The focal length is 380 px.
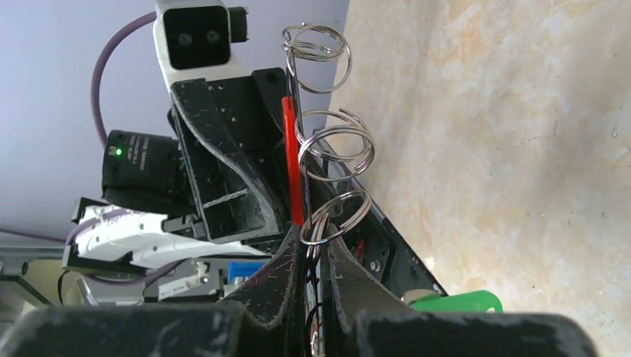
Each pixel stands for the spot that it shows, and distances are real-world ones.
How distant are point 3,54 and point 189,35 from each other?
555mm

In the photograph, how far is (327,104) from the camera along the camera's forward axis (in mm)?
739

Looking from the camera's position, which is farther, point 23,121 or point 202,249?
point 23,121

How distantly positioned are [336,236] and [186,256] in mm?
425

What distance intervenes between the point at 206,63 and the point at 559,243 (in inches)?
10.27

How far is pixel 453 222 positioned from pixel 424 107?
5.06 inches

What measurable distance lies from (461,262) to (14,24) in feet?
2.36

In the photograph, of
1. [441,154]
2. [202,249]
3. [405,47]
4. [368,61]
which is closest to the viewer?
[441,154]

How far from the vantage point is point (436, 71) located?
378mm

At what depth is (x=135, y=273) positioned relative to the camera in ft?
1.76

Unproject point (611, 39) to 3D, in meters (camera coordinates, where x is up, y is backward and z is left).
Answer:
(0.080, -0.211, -0.171)

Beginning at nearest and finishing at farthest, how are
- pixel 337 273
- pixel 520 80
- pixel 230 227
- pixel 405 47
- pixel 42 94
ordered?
1. pixel 337 273
2. pixel 230 227
3. pixel 520 80
4. pixel 405 47
5. pixel 42 94

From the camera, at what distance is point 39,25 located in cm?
60.2

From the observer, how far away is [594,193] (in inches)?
8.47

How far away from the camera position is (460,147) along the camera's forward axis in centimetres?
33.7

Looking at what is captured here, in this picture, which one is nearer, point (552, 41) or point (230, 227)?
point (230, 227)

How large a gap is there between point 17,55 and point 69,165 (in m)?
0.20

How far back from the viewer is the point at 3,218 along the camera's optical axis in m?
0.72

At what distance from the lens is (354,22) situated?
1.979 ft

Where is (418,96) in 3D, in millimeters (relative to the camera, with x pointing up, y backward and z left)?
(89, -407, -112)

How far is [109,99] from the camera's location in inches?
26.30

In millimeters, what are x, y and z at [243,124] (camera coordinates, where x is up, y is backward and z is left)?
(33, -235, 44)

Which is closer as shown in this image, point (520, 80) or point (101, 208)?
point (520, 80)
